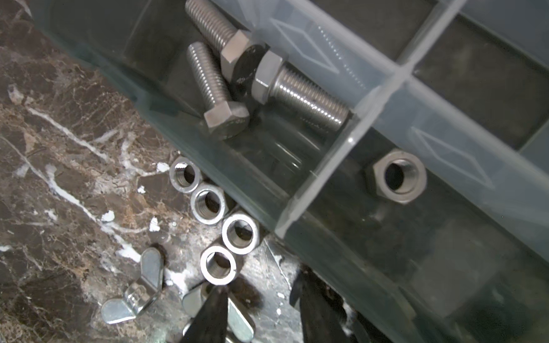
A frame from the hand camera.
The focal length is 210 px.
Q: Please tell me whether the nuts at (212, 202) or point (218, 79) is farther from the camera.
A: The nuts at (212, 202).
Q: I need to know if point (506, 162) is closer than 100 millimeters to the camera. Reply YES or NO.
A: YES.
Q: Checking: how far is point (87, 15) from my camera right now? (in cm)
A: ~10.9 centimeters.
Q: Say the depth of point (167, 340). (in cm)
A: ~15.0 centimeters.
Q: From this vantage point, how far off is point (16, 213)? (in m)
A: ~0.165 meters.
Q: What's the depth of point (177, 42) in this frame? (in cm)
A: ~13.4 centimeters.
